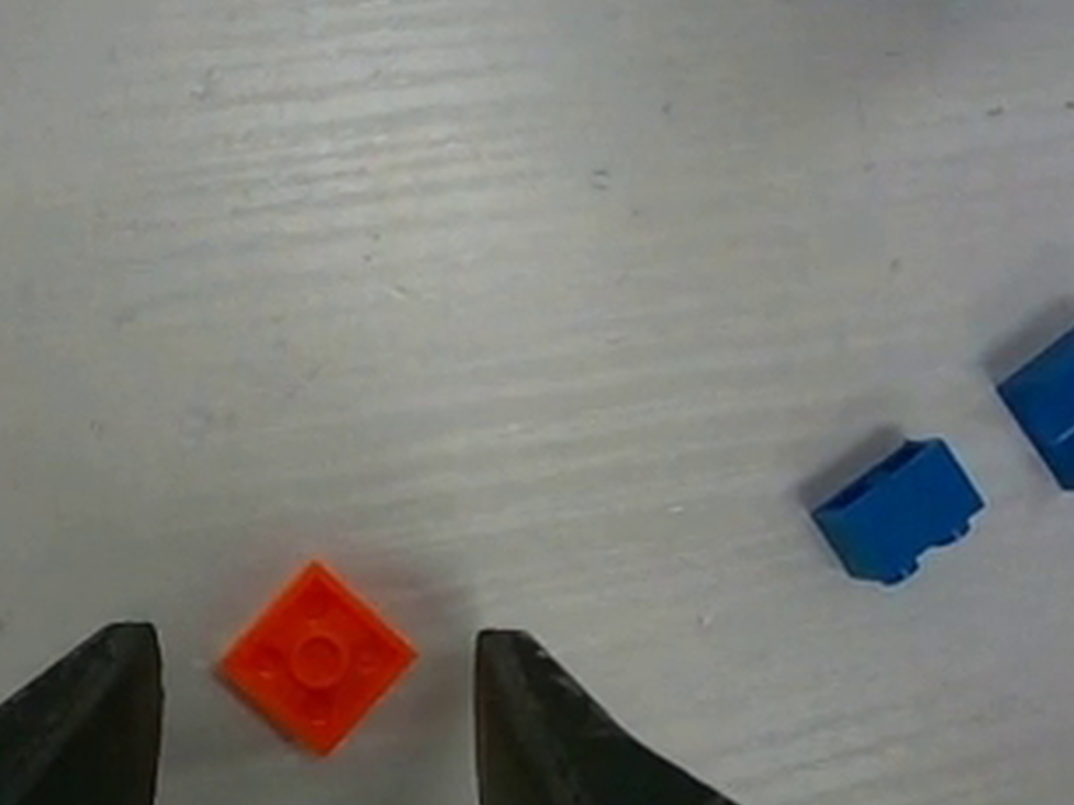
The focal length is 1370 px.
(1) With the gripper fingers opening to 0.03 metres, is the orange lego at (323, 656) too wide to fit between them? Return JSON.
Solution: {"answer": false}
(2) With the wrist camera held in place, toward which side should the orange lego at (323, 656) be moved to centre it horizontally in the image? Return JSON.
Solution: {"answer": "right"}
